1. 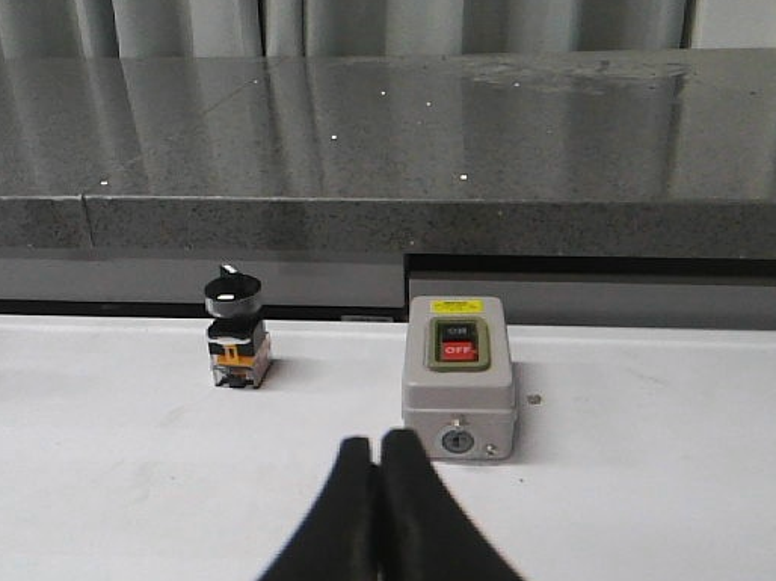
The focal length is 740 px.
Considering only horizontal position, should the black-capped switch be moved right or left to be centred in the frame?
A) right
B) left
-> A) right
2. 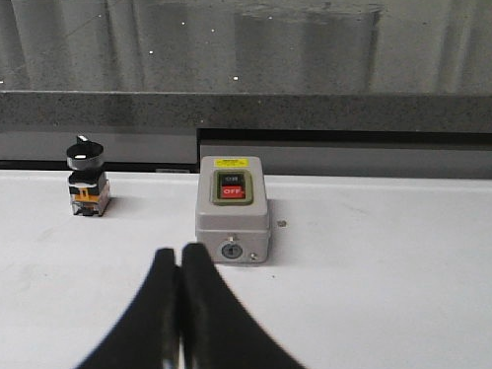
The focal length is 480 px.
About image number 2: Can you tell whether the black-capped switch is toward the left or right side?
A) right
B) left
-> B) left
